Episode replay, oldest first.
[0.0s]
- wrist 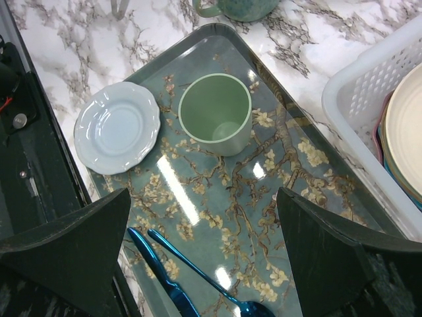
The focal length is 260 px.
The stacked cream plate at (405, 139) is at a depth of 28.0 centimeters.
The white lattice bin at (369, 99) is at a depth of 31.0 centimeters.
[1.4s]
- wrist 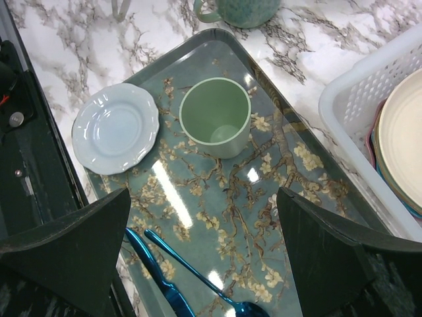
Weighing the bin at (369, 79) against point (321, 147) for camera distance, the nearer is the bin at (369, 79).
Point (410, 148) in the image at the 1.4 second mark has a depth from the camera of 29.1 centimeters.
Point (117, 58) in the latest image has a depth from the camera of 46.2 centimeters.
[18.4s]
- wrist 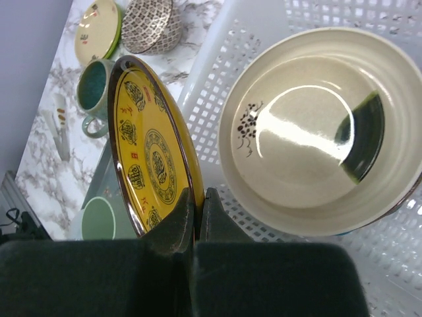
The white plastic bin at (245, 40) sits 29.6 centimeters from the camera.
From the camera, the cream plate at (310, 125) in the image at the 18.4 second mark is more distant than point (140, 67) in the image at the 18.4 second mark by 11.8 centimeters.
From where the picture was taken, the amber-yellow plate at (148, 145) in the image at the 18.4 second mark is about 20.1 centimeters away.
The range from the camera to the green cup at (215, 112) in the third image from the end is 33.7 centimeters.
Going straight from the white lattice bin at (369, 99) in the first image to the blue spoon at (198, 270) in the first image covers 30.3 centimeters.
